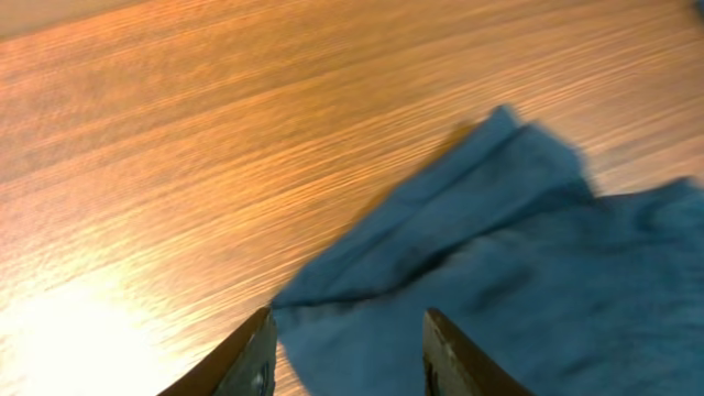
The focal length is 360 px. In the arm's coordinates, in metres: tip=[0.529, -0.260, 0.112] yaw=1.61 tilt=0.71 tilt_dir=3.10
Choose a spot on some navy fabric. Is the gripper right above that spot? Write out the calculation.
Navy fabric: pixel (561, 270)
Where the gripper would land: (336, 306)
Offset right in the image ≈ 0.133 m
Offset up in the image ≈ 0.022 m
Image right, in the arm's axes = (cos(yaw), sin(yaw)) = (cos(1.61), sin(1.61)) = (-0.039, 0.999)
Image up, in the arm's axes = (-sin(yaw), cos(yaw)) = (-0.999, -0.039)
Move = offset right · image right + offset up · image up = 0.133 · (-0.039, 0.999) + 0.022 · (-0.999, -0.039) = (-0.027, 0.132) m
Goal = tip + move = (0.529, -0.260) + (-0.027, 0.132) = (0.502, -0.128) m
Distance to move = √((-0.027)² + 0.132²) = 0.135 m
Lined up (within 0.02 m)? 0.135 ≥ 0.02, so no
